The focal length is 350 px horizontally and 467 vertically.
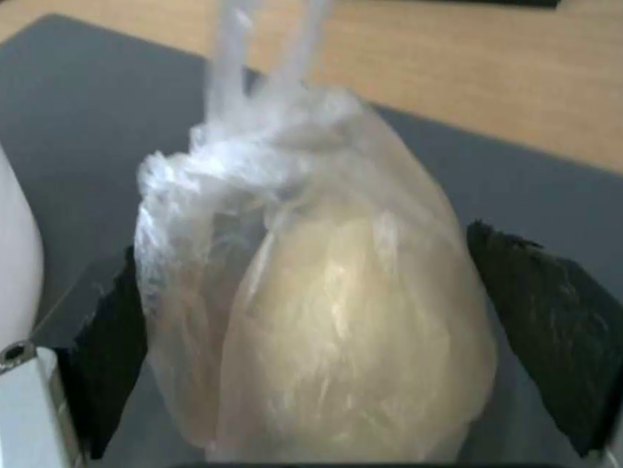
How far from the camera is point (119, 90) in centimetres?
24.4

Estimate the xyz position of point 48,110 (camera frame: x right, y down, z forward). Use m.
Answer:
(-0.184, -0.065, 0.239)

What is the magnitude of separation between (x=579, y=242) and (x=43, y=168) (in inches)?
11.25

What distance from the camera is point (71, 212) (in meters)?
0.19

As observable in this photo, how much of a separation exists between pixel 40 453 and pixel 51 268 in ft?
0.48

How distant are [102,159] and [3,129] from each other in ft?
0.30

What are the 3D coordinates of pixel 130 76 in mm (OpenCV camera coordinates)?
(-131, -85, 251)

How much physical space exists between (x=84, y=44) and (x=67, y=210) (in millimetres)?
149

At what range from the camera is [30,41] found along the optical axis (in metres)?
0.29

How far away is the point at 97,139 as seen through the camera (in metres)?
0.22

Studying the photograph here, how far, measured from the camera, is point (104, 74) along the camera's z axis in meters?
0.26

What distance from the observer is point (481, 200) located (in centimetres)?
16.6

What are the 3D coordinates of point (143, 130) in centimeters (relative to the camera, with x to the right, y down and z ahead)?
(-10.5, -4.8, 21.9)

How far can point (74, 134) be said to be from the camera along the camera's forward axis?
0.731 feet

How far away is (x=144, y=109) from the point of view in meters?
0.23

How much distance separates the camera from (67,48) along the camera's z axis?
28.2 cm
